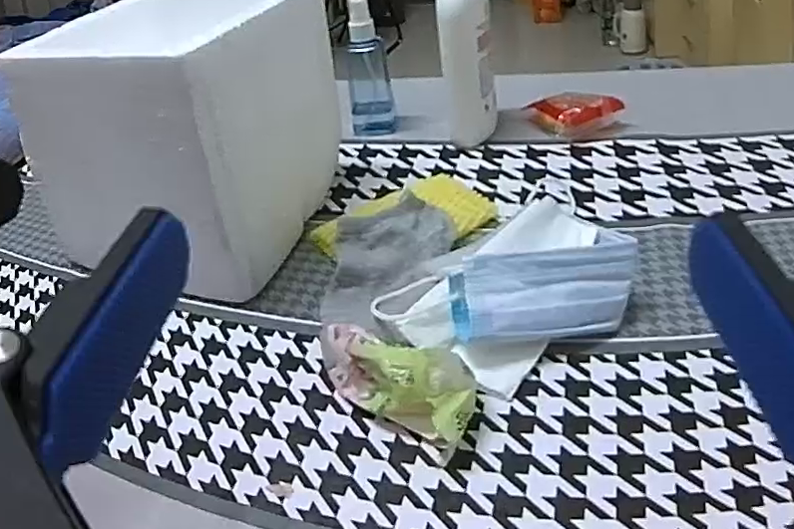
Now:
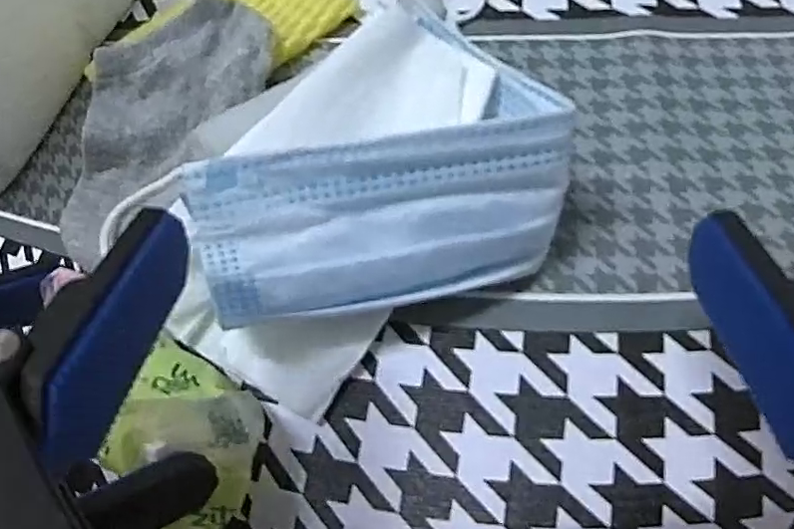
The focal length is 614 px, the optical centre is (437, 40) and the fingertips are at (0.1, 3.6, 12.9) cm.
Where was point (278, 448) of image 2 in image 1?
[489, 414]
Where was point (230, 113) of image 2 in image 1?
[439, 258]
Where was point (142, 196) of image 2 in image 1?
[388, 298]
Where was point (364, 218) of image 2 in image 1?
[543, 289]
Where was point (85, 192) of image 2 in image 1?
[336, 299]
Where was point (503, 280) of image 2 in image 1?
[603, 329]
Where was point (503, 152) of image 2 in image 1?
[608, 260]
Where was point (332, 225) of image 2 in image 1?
[527, 291]
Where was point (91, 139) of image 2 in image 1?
[344, 267]
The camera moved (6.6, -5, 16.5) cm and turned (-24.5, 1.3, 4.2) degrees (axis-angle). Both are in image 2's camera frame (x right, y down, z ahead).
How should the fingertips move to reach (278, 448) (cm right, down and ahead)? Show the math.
In image 1: (489, 414)
Lens distortion: noticeable, but triangulation still works here
Corrected for the turn = (489, 414) rotated by (24.5, -1.3, -4.2) degrees = (483, 110)
Disparity in y = 110 − 448 = -338 px
Pixels from centre = 110 − 40 = 70 px
Depth = (focal length × move down − pixels from centre × move ahead) ÷ disparity = (614 × (-5) − 70 × 16.5) ÷ (-338) = (-3070 − 1155) ÷ (-338) = -4225 ÷ (-338) = 12.5 cm
Right of the camera ≈ -4.0 cm
Down from the camera ≈ 10.3 cm
From the fingertips = (right, down, depth) − fingertips = (-4.0, 10.3, 12.5) − (0.1, 3.6, 12.9) = (-4.1, 6.7, -0.4) cm
Between the fingers? no
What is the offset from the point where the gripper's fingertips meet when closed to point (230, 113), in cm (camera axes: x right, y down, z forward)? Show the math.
In image 1: (439, 258)
Lens distortion: small
Corrected for the turn = (439, 258) rotated by (24.5, -1.3, -4.2) degrees = (431, -13)
Disparity in x = 431 − 230 = 201 px
Pixels from centre = 431 − 437 = -6 px
Depth = (focal length × move right − pixels from centre × move ahead) ÷ disparity = (614 × 6.6 − (-6) × 16.5) ÷ 201 = (4052.4 − (-99)) ÷ 201 = 4151.4 ÷ 201 = 20.7 cm
Right of the camera ≈ -7.3 cm
Down from the camera ≈ 2.6 cm
From the fingertips = (right, down, depth) − fingertips = (-7.3, 2.6, 20.7) − (0.1, 3.6, 12.9) = (-7.4, -1.0, 7.8) cm
Between the fingers? no
